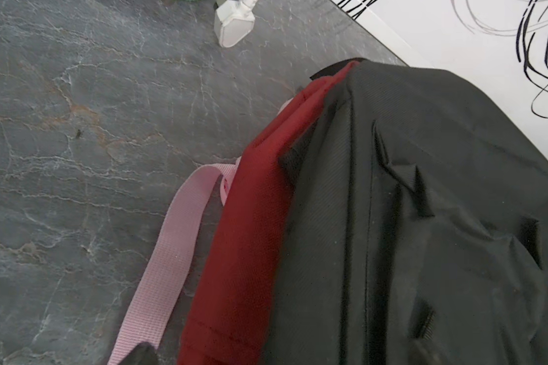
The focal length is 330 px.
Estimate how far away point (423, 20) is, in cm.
49.2
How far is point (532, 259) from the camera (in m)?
0.287
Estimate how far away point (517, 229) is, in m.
0.296
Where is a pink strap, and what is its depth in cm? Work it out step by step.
Pixel: (151, 307)
Edge pixels: (148, 261), (185, 278)
Apparent size = √((185 − 148)² + (278 − 261)²) = 41 px
Real size ≈ 2.5 cm
Distance from the camera = focal length × real size ÷ apparent size = 330 × 2.5 ÷ 41 = 20.1 cm
